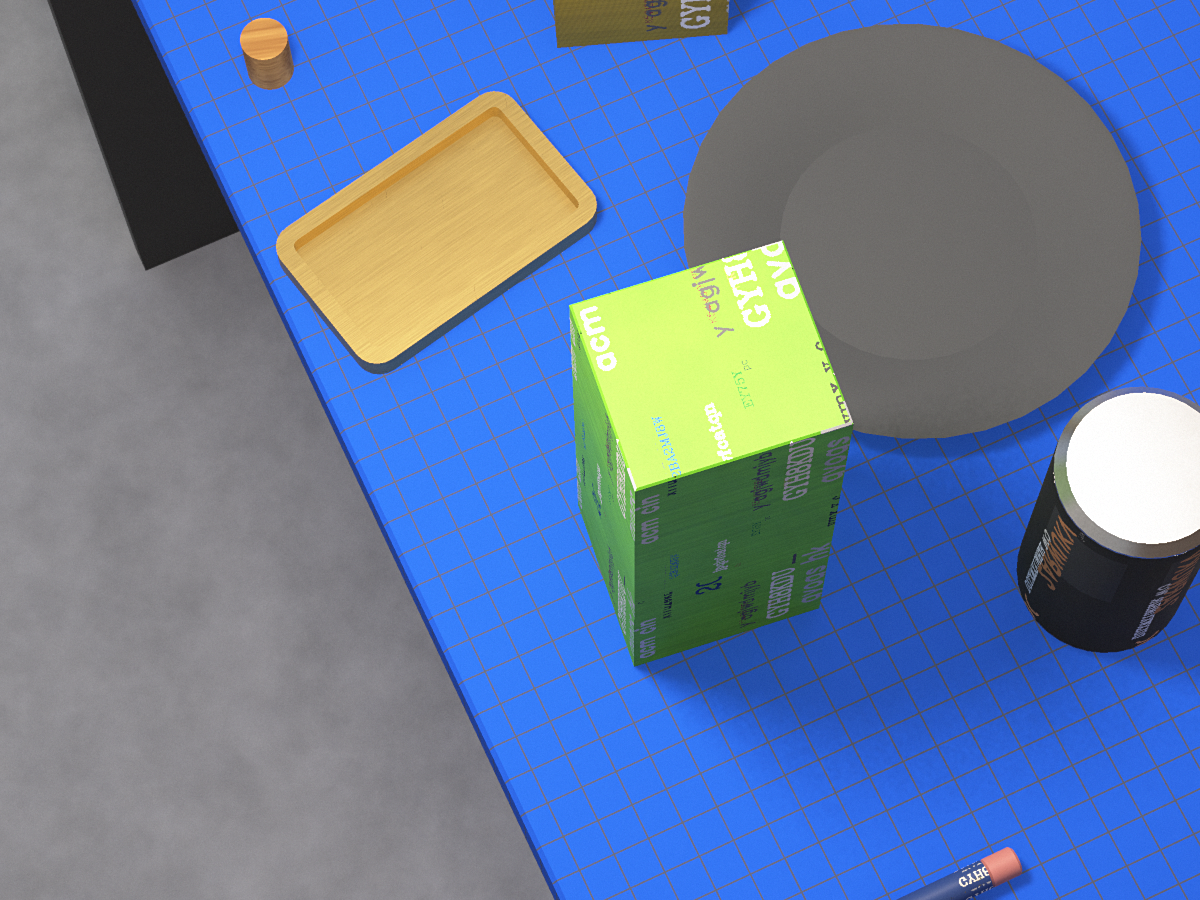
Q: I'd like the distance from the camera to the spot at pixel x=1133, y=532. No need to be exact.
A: 1.1 meters
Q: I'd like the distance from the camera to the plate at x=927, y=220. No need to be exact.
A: 1.3 meters
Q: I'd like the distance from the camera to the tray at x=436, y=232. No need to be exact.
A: 1.3 meters
